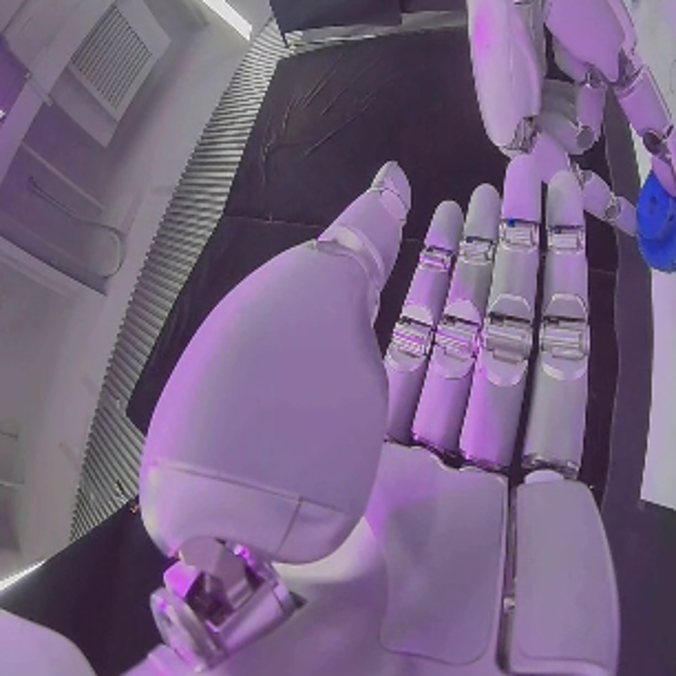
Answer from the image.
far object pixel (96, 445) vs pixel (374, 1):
pixel (96, 445)
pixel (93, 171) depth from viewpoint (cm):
147.9
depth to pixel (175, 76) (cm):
168.8
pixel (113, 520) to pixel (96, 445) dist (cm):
70.7
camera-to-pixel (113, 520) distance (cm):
70.6
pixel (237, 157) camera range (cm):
119.3
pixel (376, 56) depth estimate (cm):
97.2
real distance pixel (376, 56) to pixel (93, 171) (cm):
188.9
